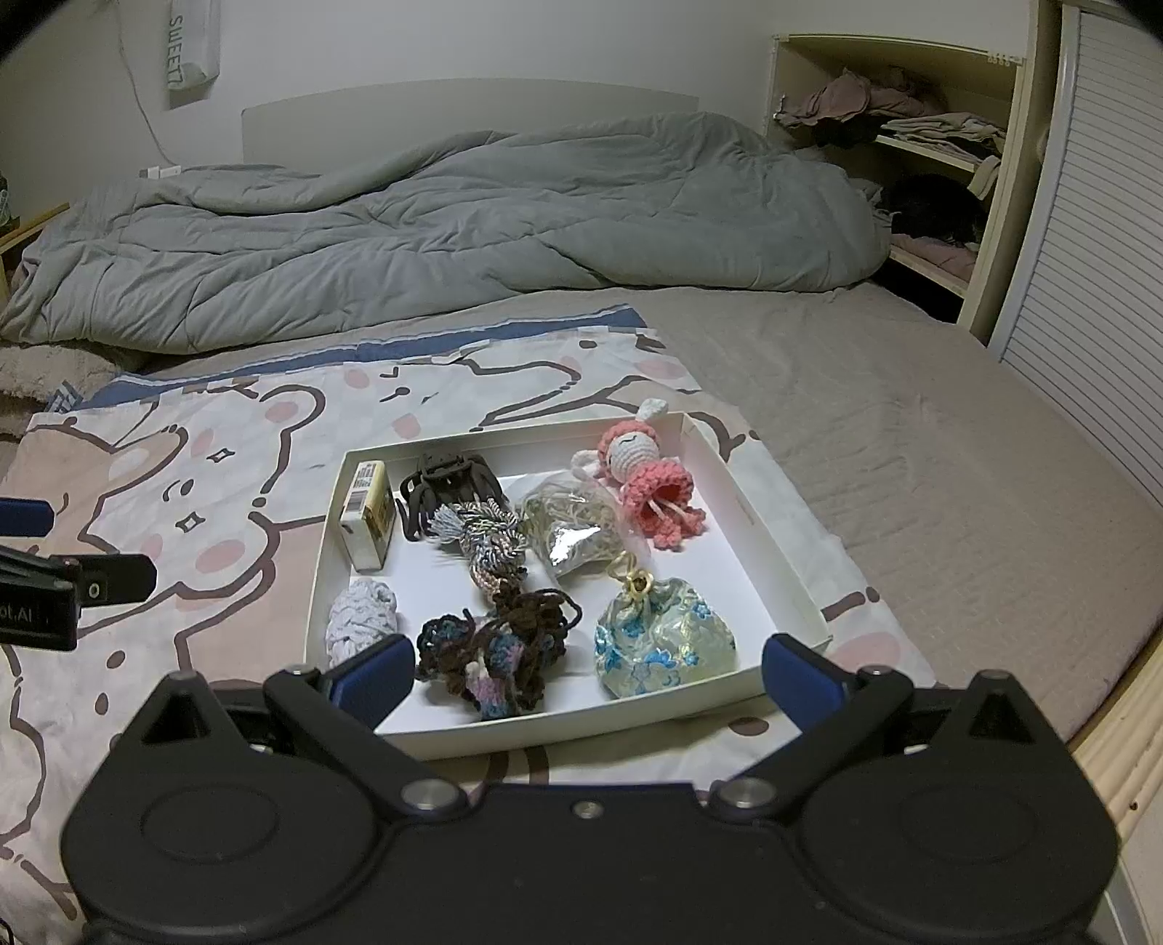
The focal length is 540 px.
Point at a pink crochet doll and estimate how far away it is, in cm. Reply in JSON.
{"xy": [656, 493], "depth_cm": 41.6}
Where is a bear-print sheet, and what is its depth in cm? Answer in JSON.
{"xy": [203, 477], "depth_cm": 45.9}
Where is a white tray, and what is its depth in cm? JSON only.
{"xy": [736, 565], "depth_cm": 41.4}
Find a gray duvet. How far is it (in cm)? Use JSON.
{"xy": [208, 257], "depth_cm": 68.4}
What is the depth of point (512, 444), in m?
0.474
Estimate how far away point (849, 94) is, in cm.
94.9
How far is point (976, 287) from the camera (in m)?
0.785
